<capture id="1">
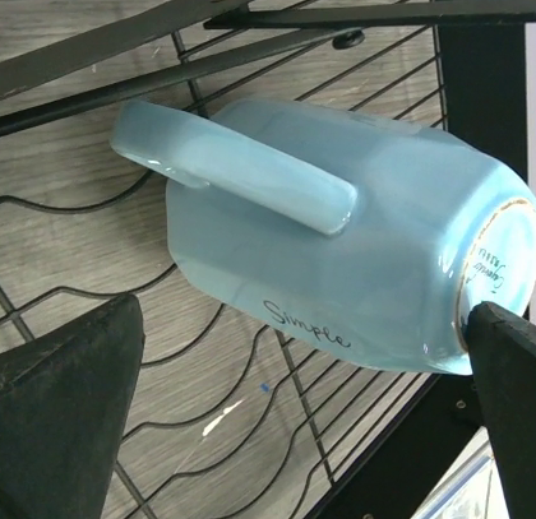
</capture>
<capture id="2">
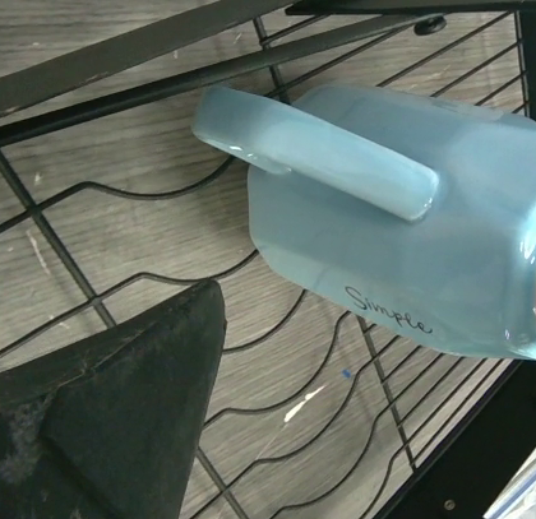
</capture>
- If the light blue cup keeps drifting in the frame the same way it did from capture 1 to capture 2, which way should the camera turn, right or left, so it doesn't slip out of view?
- Right.
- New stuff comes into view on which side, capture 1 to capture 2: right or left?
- Left.
